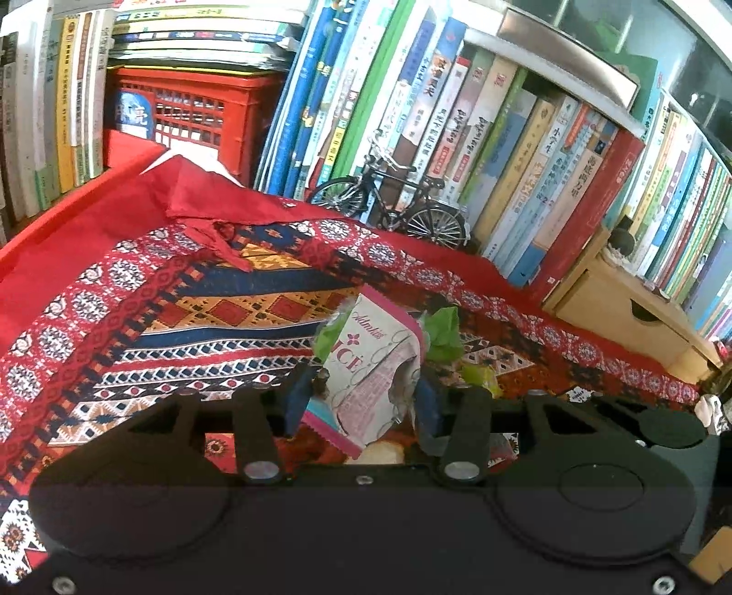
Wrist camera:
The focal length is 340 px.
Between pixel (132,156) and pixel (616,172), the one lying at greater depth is pixel (132,156).
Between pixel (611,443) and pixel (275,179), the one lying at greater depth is pixel (275,179).
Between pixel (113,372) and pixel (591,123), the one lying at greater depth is pixel (591,123).
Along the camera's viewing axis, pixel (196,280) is twenty-four centimetres out.
